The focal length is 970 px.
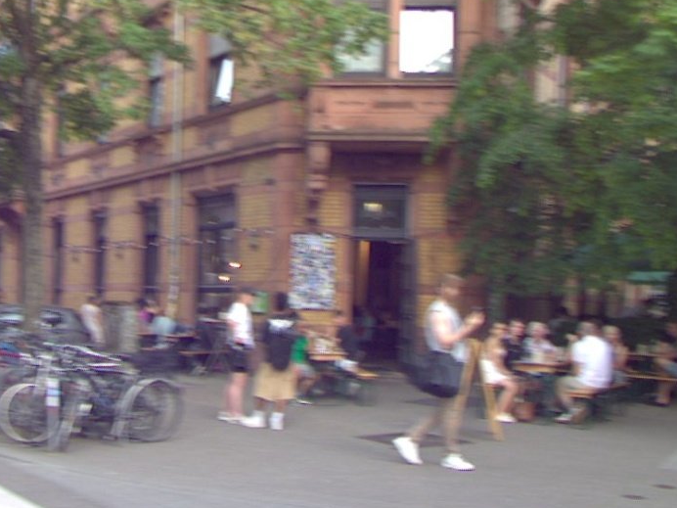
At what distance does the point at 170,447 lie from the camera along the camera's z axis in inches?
397

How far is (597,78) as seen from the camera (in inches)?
620

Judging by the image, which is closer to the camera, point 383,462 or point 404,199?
point 383,462

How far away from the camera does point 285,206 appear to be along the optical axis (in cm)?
1884

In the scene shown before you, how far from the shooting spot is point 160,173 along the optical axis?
22.4m

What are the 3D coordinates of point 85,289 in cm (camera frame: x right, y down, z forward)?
(-676, 87, 2550)

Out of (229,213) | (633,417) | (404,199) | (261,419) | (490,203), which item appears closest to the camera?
(261,419)

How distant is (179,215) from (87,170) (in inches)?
205

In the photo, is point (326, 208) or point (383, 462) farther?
point (326, 208)

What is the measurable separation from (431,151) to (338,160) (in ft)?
5.58

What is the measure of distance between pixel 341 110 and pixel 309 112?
3.80 feet

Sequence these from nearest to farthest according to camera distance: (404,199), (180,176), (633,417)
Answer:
(633,417) → (404,199) → (180,176)

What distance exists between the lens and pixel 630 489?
8785 millimetres

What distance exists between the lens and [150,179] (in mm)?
22695

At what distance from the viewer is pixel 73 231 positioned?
2622cm

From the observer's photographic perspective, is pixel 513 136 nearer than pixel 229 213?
Yes

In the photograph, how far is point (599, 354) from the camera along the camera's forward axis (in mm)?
13468

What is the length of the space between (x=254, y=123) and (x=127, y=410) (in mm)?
10092

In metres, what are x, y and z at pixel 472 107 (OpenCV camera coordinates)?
(1.89, -2.09, 15.44)

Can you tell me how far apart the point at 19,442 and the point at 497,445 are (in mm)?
5140

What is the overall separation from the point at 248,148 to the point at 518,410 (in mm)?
8179

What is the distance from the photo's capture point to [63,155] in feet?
87.7

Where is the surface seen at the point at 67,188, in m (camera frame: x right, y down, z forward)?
(-7.41, -1.80, 26.17)
